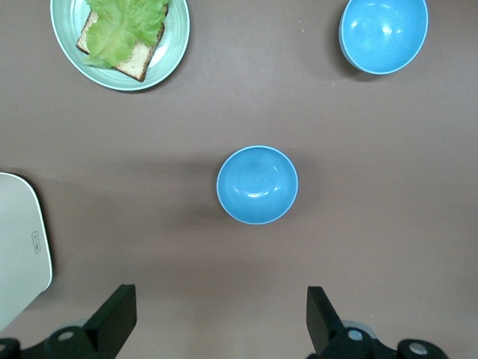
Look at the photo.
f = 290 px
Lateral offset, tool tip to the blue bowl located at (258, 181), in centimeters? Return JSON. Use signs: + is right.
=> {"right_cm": 4.0}
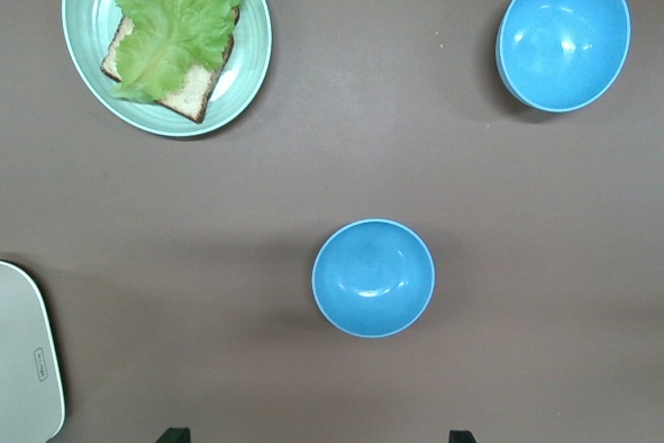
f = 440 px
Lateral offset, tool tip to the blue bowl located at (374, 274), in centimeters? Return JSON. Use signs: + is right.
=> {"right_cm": 4.0}
